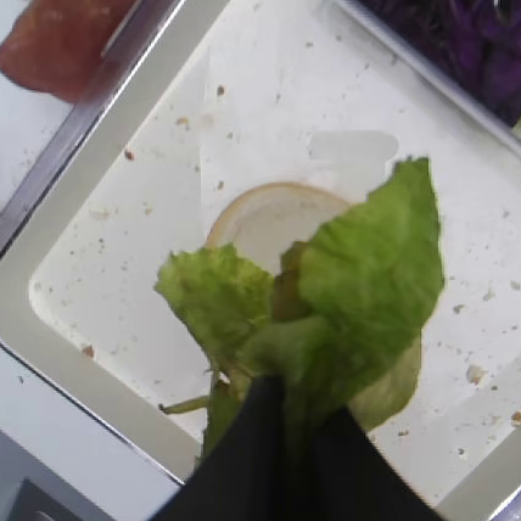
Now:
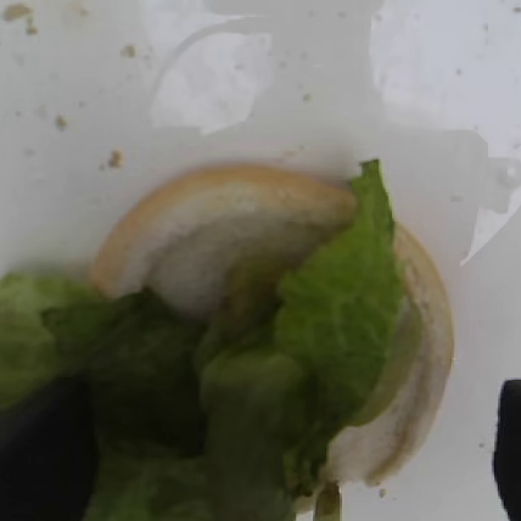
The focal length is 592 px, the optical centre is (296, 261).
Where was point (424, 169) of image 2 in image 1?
[367, 184]
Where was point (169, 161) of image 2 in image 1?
[246, 184]
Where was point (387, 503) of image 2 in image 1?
hidden
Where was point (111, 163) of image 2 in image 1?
[218, 187]
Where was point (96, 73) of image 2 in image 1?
[215, 145]
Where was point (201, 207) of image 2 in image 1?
[261, 199]
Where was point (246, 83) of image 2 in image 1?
[282, 147]
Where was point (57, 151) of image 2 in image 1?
[194, 182]
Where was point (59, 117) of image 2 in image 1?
[196, 166]
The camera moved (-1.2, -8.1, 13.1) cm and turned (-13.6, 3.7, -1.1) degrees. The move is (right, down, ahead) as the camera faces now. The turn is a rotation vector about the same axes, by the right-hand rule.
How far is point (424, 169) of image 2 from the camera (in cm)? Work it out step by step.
In image 1: (367, 184)
Lens distortion: small
With the camera's turn undone = (367, 184) rotated by (13.6, -3.7, 1.1) degrees = (334, 36)
Parallax in y = 36 - 169 = -133 px
Pixels from centre = 36 - 261 = -225 px
Depth = (focal length · move down - pixels from centre · move ahead) / parallax = (592 · (-8.1) - (-225) · 13.1) / (-133) = (-4795.2 - (-2947.5)) / (-133) = -1847.7 / (-133) = 13.9 cm
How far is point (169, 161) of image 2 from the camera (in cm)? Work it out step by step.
In image 1: (246, 184)
Lens distortion: small
With the camera's turn undone = (246, 184) rotated by (13.6, -3.7, 1.1) degrees = (206, 31)
Parallax in y = 31 - 161 = -130 px
Pixels from centre = 31 - 261 = -230 px
Depth = (focal length · move down - pixels from centre · move ahead) / parallax = (592 · (-8.1) - (-230) · 13.1) / (-130) = (-4795.2 - (-3013)) / (-130) = -1782.2 / (-130) = 13.7 cm
